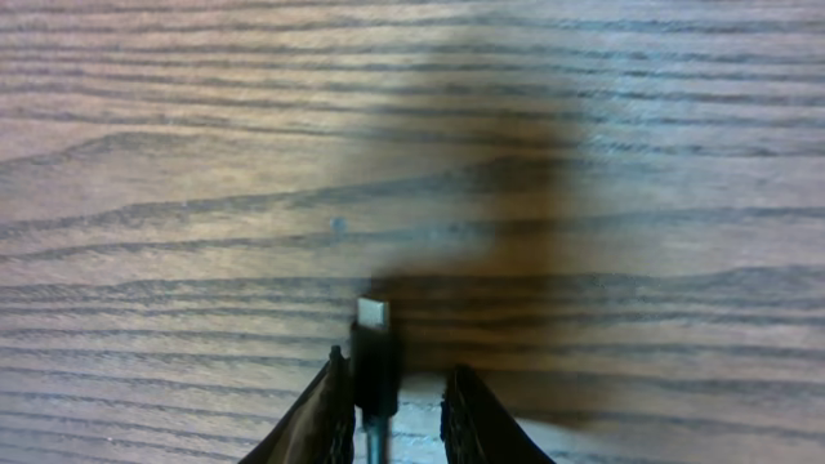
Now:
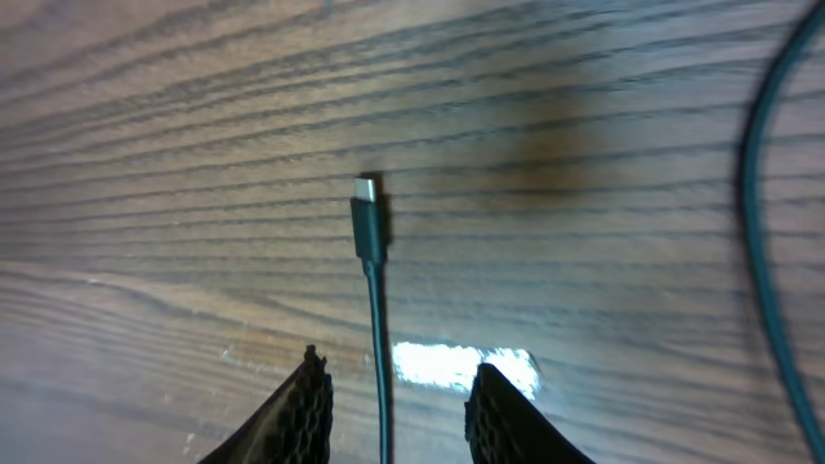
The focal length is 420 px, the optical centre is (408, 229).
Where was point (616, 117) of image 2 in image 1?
[698, 420]
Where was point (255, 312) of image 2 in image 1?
out of view
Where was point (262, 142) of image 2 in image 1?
[235, 367]
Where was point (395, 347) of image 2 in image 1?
out of view
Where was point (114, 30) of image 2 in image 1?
[65, 208]
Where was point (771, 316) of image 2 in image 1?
out of view
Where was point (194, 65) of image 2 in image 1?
[159, 265]
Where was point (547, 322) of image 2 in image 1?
out of view
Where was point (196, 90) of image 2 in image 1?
[158, 294]
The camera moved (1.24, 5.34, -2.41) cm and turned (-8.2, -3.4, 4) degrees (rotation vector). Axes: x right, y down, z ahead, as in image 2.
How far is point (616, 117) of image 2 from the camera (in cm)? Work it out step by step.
In image 1: (698, 420)
Lens distortion: small
With the camera's turn undone = (698, 420) rotated by (8.2, 3.4, -4) degrees = (731, 337)
Shift in y = 337 - 117 = 220 px
Pixels from centre = 337 - 229 = 108 px
Depth = (focal length * move down - pixels from centre * move ahead) / shift = (420 * 5.34 - 108 * (-2.41)) / 220 = (2242.8 - (-260.28)) / 220 = 2503.08 / 220 = 11.4 cm
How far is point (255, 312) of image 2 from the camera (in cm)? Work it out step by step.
In image 1: out of view, so can't triangulate
Estimated depth ~ 16.7 cm
